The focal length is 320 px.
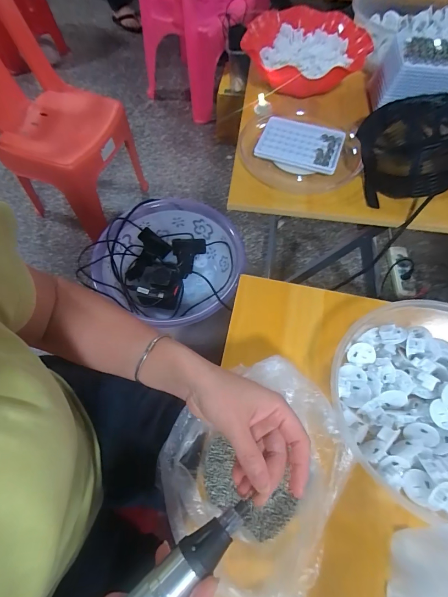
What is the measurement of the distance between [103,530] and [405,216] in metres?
0.68

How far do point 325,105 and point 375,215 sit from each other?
0.37m

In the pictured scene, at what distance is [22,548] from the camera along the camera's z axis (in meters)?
0.20

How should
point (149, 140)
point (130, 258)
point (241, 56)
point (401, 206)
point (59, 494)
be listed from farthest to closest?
point (149, 140)
point (241, 56)
point (130, 258)
point (401, 206)
point (59, 494)

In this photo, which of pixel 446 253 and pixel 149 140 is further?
pixel 149 140

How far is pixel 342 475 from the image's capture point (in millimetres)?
324

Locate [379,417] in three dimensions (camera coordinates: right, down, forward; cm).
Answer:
(17.9, 14.0, 38.2)

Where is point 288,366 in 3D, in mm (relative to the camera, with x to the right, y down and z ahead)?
(69, 75, 352)

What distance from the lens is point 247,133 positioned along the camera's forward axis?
0.62m

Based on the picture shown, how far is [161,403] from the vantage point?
0.41 m

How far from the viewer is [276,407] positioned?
27.6 centimetres

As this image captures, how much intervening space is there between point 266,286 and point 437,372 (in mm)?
238

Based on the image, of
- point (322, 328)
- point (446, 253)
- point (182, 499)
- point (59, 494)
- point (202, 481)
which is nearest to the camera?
point (59, 494)

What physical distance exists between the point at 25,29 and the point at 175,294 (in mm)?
1387

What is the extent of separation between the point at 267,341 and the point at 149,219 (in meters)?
0.46

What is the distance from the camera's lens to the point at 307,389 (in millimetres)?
345

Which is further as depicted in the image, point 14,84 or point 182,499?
point 14,84

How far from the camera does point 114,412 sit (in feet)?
1.39

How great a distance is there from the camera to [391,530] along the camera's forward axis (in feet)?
1.11

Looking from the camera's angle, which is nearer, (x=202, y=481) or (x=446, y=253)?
(x=202, y=481)

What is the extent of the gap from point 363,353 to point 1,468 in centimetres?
39.4

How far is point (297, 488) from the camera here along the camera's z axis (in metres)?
0.25

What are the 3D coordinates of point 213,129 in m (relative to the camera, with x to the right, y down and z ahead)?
(-0.058, -0.830, 1.630)
